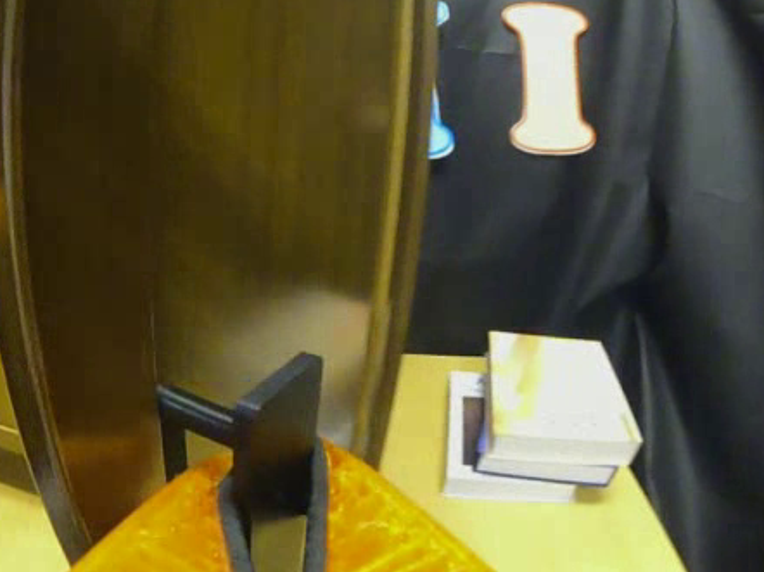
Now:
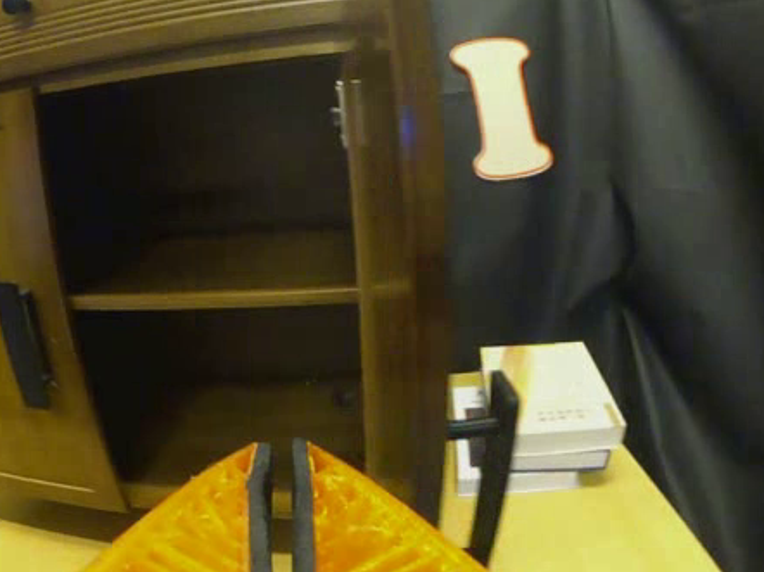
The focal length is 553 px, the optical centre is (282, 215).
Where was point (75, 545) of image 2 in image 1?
[4, 494]
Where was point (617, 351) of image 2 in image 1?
[625, 358]
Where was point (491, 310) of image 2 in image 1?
[500, 292]
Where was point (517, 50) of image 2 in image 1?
[575, 22]
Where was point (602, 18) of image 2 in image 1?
[666, 7]
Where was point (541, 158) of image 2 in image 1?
[584, 138]
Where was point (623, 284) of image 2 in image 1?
[642, 287]
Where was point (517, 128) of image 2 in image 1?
[563, 102]
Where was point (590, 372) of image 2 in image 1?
[606, 377]
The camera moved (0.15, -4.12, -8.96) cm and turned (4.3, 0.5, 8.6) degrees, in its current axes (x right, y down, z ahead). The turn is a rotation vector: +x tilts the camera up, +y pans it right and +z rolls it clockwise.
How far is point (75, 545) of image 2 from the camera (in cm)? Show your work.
In image 1: (4, 494)
Lens distortion: too large to triangulate
Estimated depth ≈ 55.5 cm
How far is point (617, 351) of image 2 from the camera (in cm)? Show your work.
In image 1: (625, 358)
Lens distortion: too large to triangulate
Estimated depth ≈ 102.2 cm
